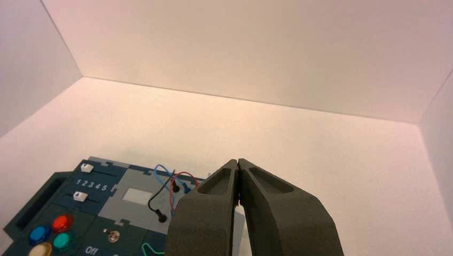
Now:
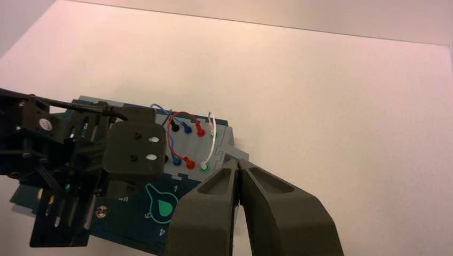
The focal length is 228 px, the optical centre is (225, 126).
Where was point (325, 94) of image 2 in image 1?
[315, 162]
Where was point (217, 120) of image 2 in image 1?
hidden
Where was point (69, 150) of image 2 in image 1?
moved
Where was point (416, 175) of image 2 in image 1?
[414, 245]
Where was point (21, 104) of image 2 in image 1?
moved
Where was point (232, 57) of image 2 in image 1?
[231, 128]
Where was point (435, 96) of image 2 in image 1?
[415, 166]
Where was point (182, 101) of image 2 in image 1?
[183, 165]
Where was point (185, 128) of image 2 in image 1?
[185, 189]
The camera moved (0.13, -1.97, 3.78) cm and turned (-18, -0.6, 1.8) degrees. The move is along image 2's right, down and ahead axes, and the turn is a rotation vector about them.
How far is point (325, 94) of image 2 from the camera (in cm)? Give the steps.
In image 1: (315, 162)
Lens distortion: small
With the camera's turn undone = (315, 162) rotated by (18, 0.6, -1.8) degrees = (318, 87)
Disparity in x = 318 - 325 = -7 px, too small to triangulate
Depth by eye ≈ 49.1 cm
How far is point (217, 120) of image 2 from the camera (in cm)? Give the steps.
In image 1: hidden, so can't triangulate
Depth by eye ≈ 38.2 cm
